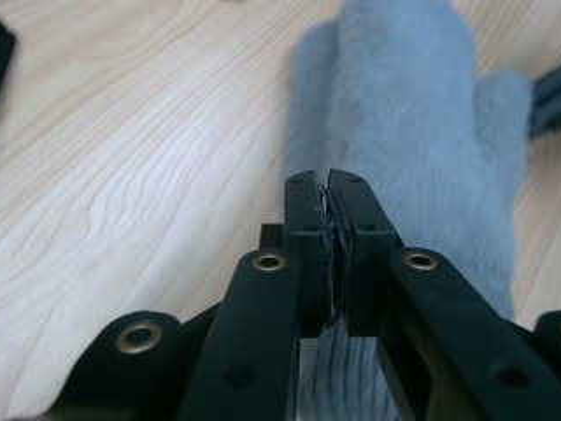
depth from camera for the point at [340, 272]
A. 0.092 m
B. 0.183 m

A. 0.092 m

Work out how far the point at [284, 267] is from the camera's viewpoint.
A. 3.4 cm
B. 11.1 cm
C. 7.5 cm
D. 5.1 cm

C. 7.5 cm

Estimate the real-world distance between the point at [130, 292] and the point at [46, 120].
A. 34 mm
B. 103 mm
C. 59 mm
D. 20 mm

B. 103 mm

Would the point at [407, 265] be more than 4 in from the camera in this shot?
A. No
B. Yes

A. No

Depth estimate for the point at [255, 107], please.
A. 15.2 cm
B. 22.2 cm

B. 22.2 cm

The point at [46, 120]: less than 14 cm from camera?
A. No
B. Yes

A. No

